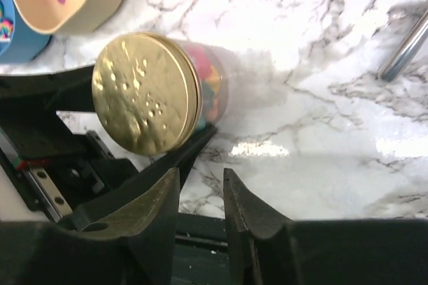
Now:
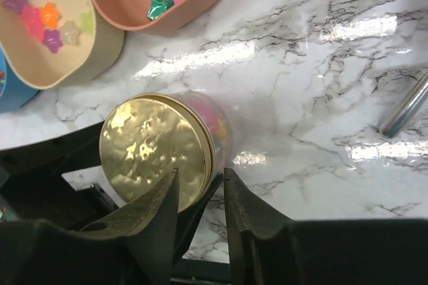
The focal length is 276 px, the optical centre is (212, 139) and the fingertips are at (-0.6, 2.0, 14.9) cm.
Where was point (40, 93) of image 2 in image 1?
[50, 45]
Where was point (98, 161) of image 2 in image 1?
[91, 104]
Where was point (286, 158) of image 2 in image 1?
[280, 108]
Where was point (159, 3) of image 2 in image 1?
out of view
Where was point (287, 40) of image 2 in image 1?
out of view
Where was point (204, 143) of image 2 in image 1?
[191, 85]
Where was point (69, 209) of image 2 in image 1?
[60, 139]
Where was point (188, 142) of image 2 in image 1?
[176, 84]
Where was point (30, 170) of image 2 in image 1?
[22, 95]
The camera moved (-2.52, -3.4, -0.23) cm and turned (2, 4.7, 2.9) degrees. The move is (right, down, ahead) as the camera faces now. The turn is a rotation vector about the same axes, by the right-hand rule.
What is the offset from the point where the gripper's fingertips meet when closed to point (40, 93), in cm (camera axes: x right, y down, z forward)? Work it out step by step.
Same point in image 1: (50, 45)
Lens distortion: small
With the camera's turn undone = (50, 45) rotated by (-2, -4.7, -2.9) degrees = (15, 60)
Parallax in y = 60 - 93 = -33 px
Pixels from centre = 60 - 139 = -79 px
Depth = (focal length * move down - pixels from centre * move ahead) / parallax = (276 * (-3.4) - (-79) * (-0.23)) / (-33) = (-938.4 - 18.17) / (-33) = -956.57 / (-33) = 29.0 cm
Right of the camera: about -18.3 cm
Down from the camera: about -5.0 cm
Offset = (right, down, depth) - fingertips = (-18.3, -5.0, 29.0) - (-0.6, 2.0, 14.9) = (-17.7, -7.0, 14.1) cm
Would closing now pinch that exact spot? no
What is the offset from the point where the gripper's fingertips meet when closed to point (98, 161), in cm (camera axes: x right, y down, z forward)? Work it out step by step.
Same point in image 1: (91, 104)
Lens distortion: small
With the camera's turn undone = (91, 104) rotated by (-2, -4.7, -2.9) degrees = (62, 119)
Parallax in y = 119 - 161 = -42 px
Pixels from centre = 119 - 139 = -20 px
Depth = (focal length * move down - pixels from centre * move ahead) / parallax = (276 * (-3.4) - (-20) * (-0.23)) / (-42) = (-938.4 - 4.6) / (-42) = -943 / (-42) = 22.5 cm
Right of the camera = (x - centre x) * depth / focal length = (98 - 212) * 22.5 / 276 = -9.3 cm
Down from the camera = (y - centre y) * depth / focal length = (161 - 139) * 22.5 / 276 = 1.8 cm
Offset = (right, down, depth) - fingertips = (-9.3, 1.8, 22.5) - (-0.6, 2.0, 14.9) = (-8.7, -0.2, 7.6) cm
Would closing now pinch that exact spot? no
